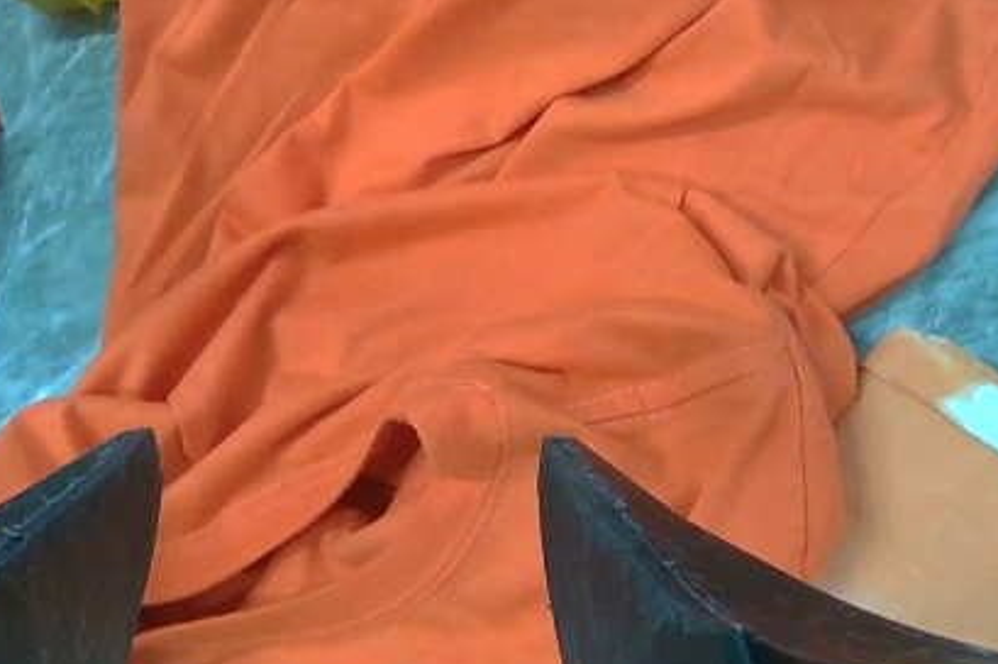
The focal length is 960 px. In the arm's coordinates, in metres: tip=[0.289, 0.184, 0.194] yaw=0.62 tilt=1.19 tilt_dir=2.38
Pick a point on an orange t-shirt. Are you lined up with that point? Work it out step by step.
Orange t-shirt: pixel (557, 84)
Where the gripper would land if lowered vertically: (618, 538)
Error right in the image ≈ -0.006 m
Error up in the image ≈ 0.155 m
Image right, in the arm's axes = (cos(yaw), sin(yaw)) = (cos(0.62), sin(0.62)) = (0.814, 0.581)
Image up, in the arm's axes = (-sin(yaw), cos(yaw)) = (-0.581, 0.814)
Move = error right * image right + error up * image up = -0.006 * (0.814, 0.581) + 0.155 * (-0.581, 0.814) = (-0.095, 0.123) m
Goal = tip + move = (0.289, 0.184) + (-0.095, 0.123) = (0.194, 0.307) m
Distance to move = sqrt((-0.095)^2 + 0.123^2) = 0.155 m
Lined up (within 0.02 m)? 0.155 >= 0.02, so no
